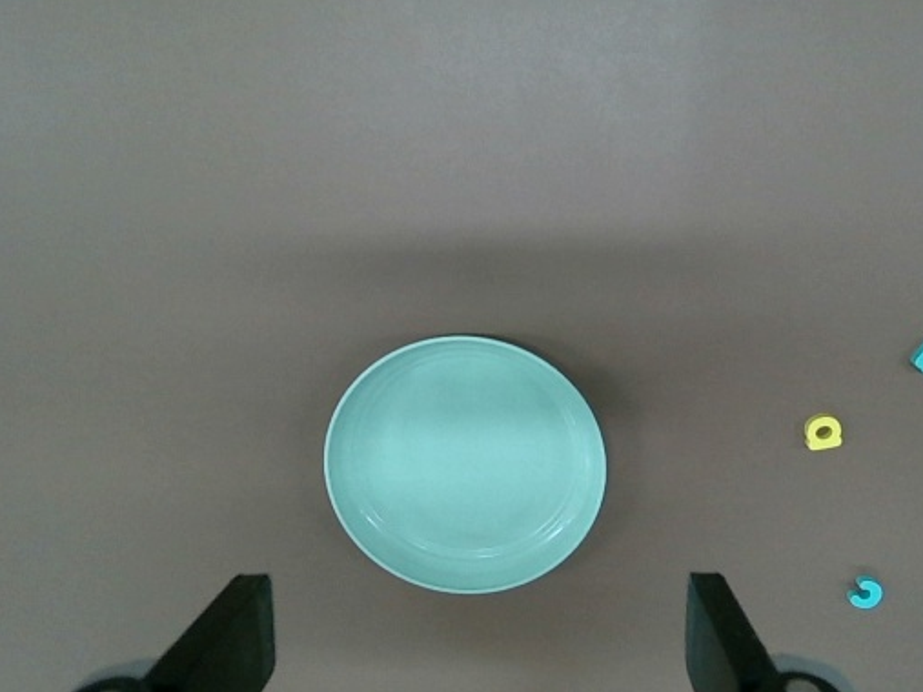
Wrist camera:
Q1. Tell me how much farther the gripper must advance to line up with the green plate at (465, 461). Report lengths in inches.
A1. Approximately 13.6 in.

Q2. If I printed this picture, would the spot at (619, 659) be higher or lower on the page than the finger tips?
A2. Lower.

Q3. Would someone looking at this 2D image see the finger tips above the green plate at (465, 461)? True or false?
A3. False.

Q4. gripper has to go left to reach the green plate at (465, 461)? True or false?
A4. True.

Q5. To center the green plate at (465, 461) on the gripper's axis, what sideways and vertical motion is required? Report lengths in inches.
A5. Left: 1.4 in; down: 2.7 in.

